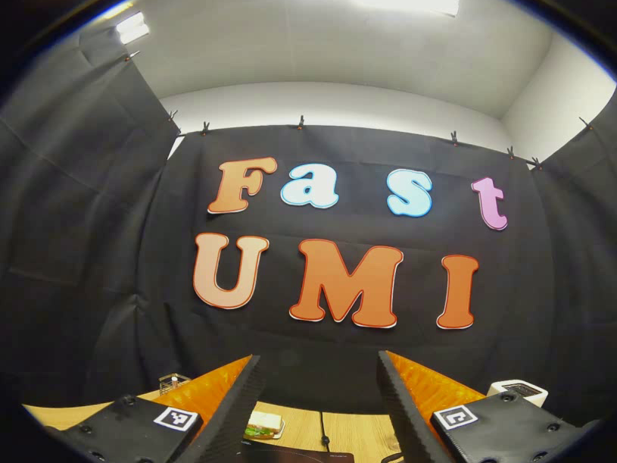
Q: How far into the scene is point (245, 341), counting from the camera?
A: About 0.789 m.
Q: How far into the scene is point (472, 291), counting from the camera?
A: About 0.769 m.
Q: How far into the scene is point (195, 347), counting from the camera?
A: About 0.810 m.
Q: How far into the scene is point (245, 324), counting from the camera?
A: About 0.816 m.
